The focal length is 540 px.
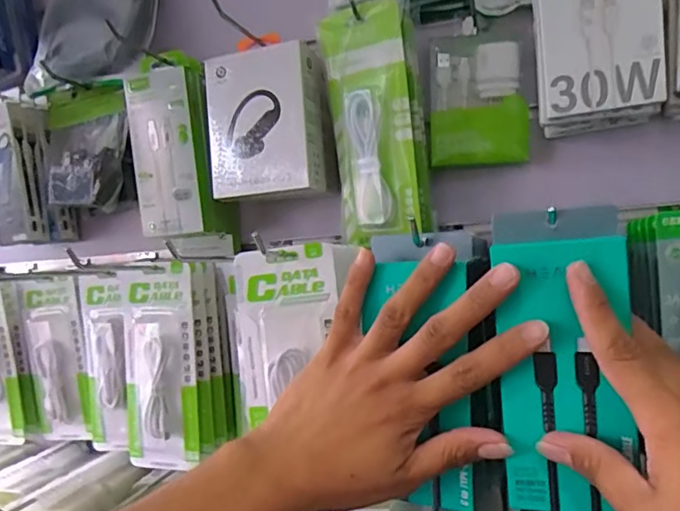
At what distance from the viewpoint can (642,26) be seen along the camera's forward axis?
0.380 meters

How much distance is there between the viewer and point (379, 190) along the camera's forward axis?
46.0 centimetres

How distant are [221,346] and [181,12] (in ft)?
1.179

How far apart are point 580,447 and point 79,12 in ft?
2.087

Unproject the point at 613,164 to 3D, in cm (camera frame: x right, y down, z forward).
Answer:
(24.1, -8.0, 47.4)

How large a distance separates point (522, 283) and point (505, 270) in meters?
0.017

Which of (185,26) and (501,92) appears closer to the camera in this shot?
(501,92)

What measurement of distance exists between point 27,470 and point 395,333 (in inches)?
19.35

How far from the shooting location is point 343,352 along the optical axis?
340 mm

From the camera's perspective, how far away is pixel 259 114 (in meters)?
0.473

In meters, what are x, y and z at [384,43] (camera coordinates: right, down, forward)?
(0.036, -0.174, 0.441)

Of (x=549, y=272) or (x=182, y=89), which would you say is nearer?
(x=549, y=272)

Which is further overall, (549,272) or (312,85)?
(312,85)

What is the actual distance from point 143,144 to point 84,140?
0.103m

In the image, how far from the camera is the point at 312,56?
48.2 cm

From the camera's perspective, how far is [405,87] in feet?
1.447

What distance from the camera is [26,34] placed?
628 millimetres

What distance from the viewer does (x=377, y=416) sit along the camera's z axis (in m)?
0.308

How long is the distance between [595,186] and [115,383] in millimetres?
506

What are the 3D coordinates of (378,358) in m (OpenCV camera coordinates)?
(0.023, 0.062, 0.323)

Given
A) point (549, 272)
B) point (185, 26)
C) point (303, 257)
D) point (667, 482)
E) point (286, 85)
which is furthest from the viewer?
point (185, 26)

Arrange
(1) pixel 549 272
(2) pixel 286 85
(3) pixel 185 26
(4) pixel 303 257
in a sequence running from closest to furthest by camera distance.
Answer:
(1) pixel 549 272 → (4) pixel 303 257 → (2) pixel 286 85 → (3) pixel 185 26

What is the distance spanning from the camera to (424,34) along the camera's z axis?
48.5 centimetres
